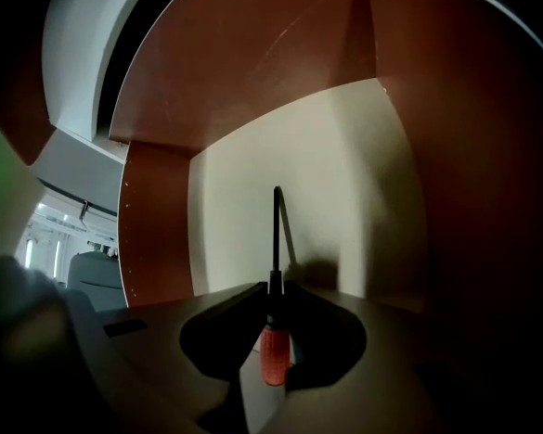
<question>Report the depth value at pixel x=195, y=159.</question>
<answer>Estimated at 20.2 centimeters.</answer>
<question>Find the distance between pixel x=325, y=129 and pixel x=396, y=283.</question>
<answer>Approximately 12.8 centimeters.</answer>
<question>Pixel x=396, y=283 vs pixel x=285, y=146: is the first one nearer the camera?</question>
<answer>yes</answer>
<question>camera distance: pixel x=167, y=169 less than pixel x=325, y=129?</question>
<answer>no</answer>
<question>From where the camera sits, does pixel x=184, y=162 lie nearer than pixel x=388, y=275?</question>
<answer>no</answer>
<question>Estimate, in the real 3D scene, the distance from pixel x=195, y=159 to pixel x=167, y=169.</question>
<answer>Just about 4.7 centimeters.</answer>
